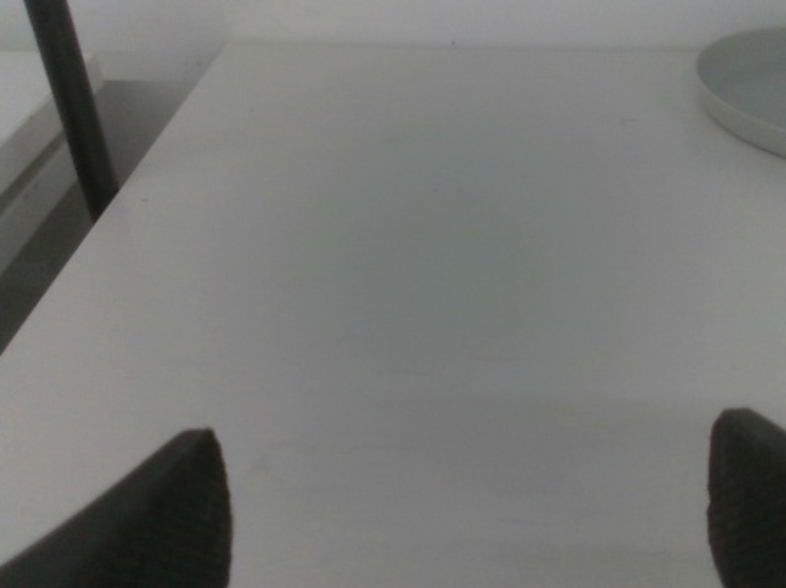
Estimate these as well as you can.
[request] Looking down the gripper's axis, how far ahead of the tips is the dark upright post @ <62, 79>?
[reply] 30.2 cm
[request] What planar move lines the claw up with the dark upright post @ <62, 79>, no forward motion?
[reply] 19.3 cm left; 1.4 cm up
